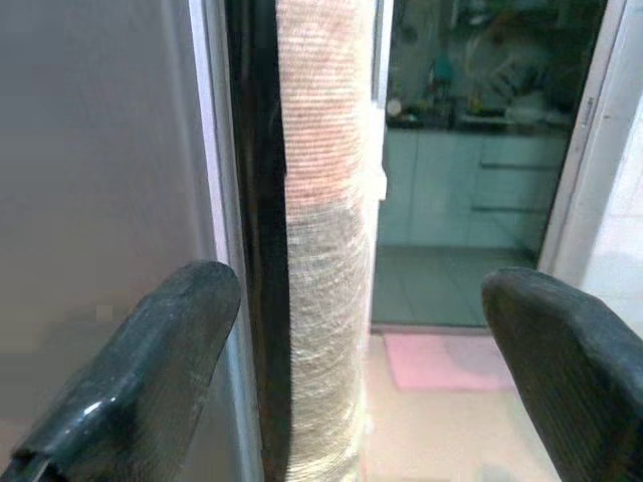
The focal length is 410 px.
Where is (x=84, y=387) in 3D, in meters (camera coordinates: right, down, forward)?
(-0.033, 0.020, 0.056)

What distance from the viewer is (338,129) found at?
0.11 m

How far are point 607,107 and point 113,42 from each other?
1.16 m

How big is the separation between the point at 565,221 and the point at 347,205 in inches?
46.76

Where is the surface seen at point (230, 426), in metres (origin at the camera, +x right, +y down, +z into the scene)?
(-0.033, 0.062, 0.140)

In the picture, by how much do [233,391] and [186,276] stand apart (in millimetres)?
61

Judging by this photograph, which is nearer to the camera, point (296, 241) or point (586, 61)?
point (296, 241)

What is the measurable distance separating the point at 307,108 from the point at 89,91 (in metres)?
0.05

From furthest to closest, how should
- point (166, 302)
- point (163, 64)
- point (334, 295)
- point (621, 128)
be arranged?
point (621, 128) > point (334, 295) > point (163, 64) > point (166, 302)

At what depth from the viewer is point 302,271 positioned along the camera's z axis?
11.7cm

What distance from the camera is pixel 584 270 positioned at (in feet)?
3.60

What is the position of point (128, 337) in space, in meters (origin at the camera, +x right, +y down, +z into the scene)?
(-0.031, 0.014, 0.063)

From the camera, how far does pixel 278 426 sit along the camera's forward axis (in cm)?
13.5

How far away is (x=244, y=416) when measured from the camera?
0.14 m

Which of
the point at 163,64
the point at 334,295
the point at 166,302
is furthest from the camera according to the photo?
the point at 334,295

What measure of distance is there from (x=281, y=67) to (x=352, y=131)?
0.085ft

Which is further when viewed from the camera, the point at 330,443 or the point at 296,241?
the point at 330,443

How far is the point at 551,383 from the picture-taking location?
0.07 meters

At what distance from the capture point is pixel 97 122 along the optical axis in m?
0.10

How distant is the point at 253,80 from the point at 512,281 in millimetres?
72

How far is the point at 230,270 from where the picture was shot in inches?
4.34

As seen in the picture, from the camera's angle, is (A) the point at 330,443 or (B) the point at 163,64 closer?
(B) the point at 163,64

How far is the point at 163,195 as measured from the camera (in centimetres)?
11.0
